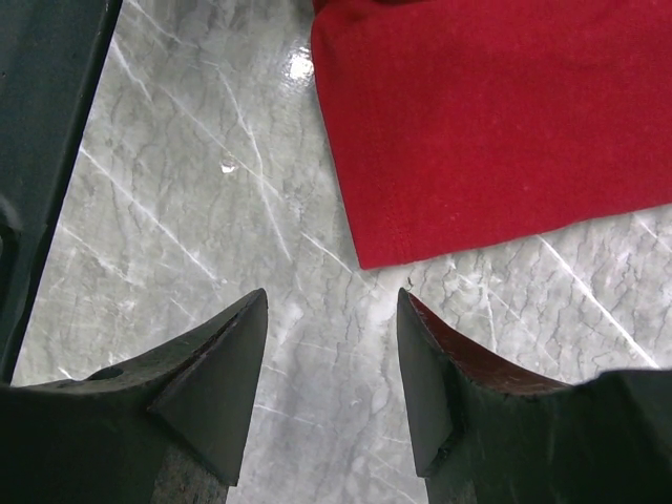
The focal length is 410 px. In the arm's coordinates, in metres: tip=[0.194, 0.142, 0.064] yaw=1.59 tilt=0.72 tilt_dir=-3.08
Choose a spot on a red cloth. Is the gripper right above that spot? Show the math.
Red cloth: pixel (488, 121)
Where the gripper would land: (339, 268)
Error right in the image ≈ 0.068 m
Error up in the image ≈ 0.070 m
Image right, in the arm's axes = (cos(yaw), sin(yaw)) = (cos(1.59), sin(1.59)) = (-0.019, 1.000)
Image up, in the arm's axes = (-sin(yaw), cos(yaw)) = (-1.000, -0.019)
Move = error right × image right + error up × image up = 0.068 × (-0.019, 1.000) + 0.070 × (-1.000, -0.019) = (-0.071, 0.067) m
Goal = tip + move = (0.194, 0.142) + (-0.071, 0.067) = (0.123, 0.209) m
Length of the move = √((-0.071)² + 0.067²) = 0.098 m
Lined up (within 0.02 m)? 0.098 ≥ 0.02, so no
